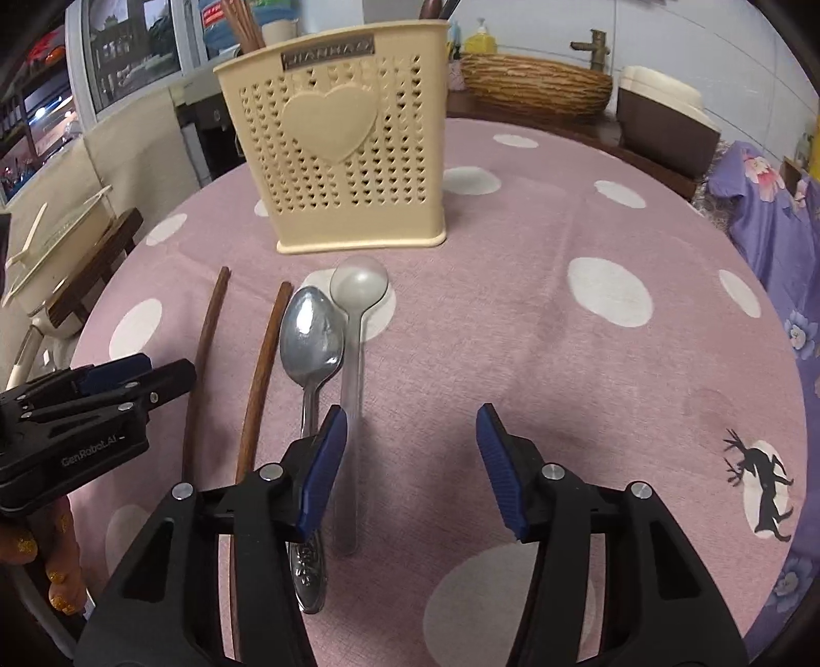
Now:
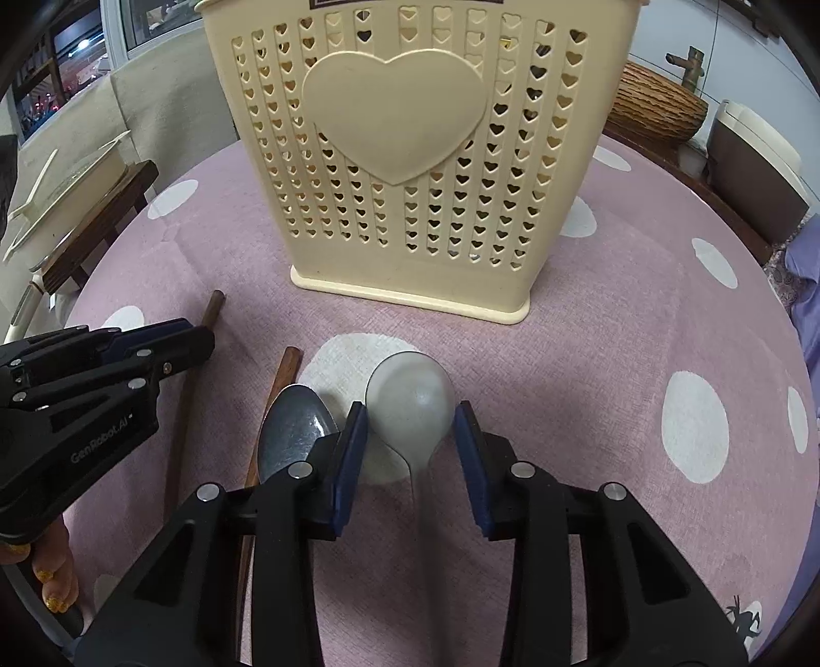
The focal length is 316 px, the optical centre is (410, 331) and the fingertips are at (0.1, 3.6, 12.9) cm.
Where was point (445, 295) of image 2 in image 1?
[385, 235]
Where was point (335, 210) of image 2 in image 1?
[305, 188]
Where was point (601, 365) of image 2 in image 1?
[507, 258]
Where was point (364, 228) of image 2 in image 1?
[324, 197]
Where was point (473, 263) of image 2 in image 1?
[395, 204]
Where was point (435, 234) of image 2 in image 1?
[367, 189]
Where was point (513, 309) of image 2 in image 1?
[433, 236]
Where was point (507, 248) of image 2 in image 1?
[413, 188]
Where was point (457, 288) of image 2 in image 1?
[391, 228]
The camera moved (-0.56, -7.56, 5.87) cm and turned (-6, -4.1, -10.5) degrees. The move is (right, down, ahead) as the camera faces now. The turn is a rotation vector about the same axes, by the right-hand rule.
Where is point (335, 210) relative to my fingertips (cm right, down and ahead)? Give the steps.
In image 1: (305, 188)
Lens distortion: too large to triangulate
Depth by eye ≈ 12.3 cm
Right of the camera ≈ -3.1 cm
Down from the camera ≈ -5.1 cm
From the fingertips = (right, down, depth) − fingertips = (-3.1, -5.1, 12.3) − (0.1, 3.6, 12.9) = (-3.2, -8.7, -0.6) cm
Would closing now pinch that exact spot? no
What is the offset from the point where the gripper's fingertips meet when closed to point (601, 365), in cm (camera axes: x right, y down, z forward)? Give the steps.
In image 1: (507, 258)
Lens distortion: too large to triangulate
Depth by eye ≈ 14.1 cm
Right of the camera ≈ 9.8 cm
Down from the camera ≈ 1.8 cm
From the fingertips = (right, down, depth) − fingertips = (9.8, 1.8, 14.1) − (0.1, 3.6, 12.9) = (9.7, -1.8, 1.2) cm
Would closing now pinch that exact spot? no
